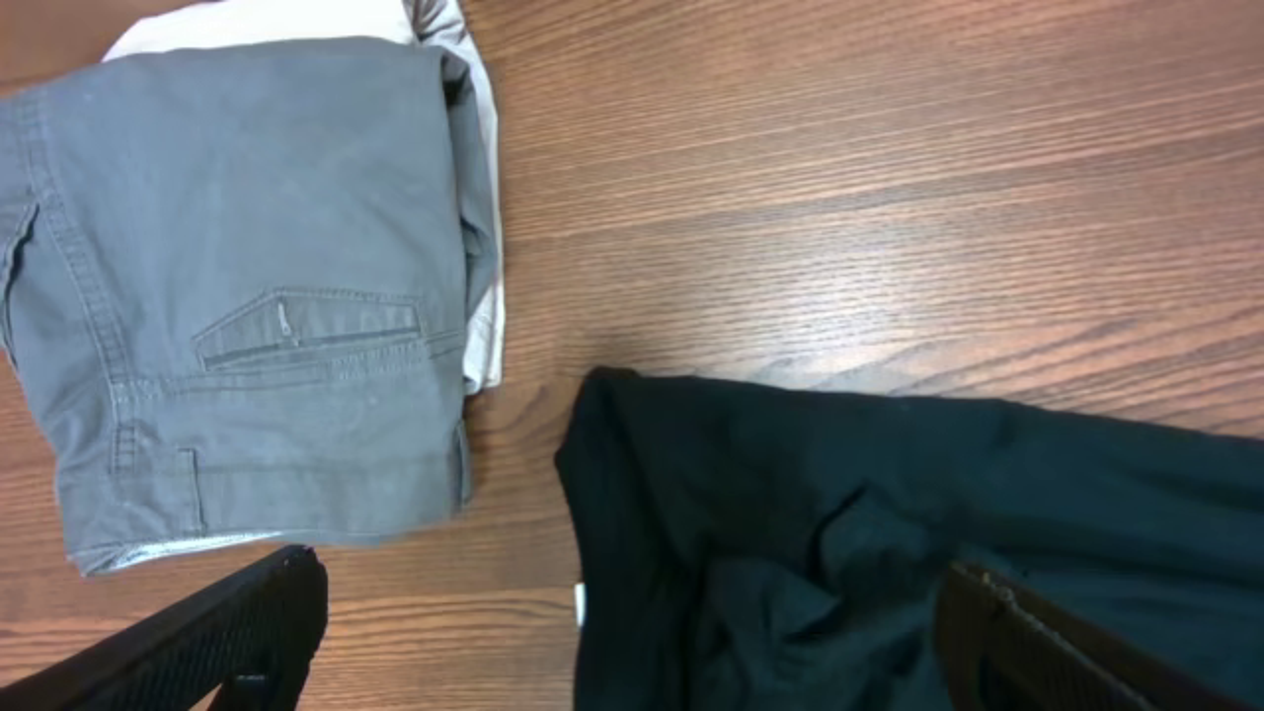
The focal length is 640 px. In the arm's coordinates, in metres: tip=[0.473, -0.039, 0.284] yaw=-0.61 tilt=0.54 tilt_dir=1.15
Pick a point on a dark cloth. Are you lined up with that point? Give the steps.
Dark cloth: pixel (779, 506)
Going straight down, the gripper lands at: (684, 450)
Error right in the picture ≈ 0.054 m
Error up in the picture ≈ -0.030 m
Picture right, in the arm's axes = (cos(yaw), sin(yaw)) = (cos(-0.61), sin(-0.61)) = (0.820, -0.573)
Picture up, in the arm's axes = (-sin(yaw), cos(yaw)) = (0.573, 0.820)
Move = error right × picture right + error up × picture up = 0.054 × (0.820, -0.573) + (-0.030) × (0.573, 0.820) = (0.027, -0.056) m
Goal = tip + move = (0.473, -0.039) + (0.027, -0.056) = (0.500, -0.095) m
Length of the move = √(0.027² + (-0.056)²) = 0.062 m
Lined up (within 0.02 m)? 0.062 ≥ 0.02, so no
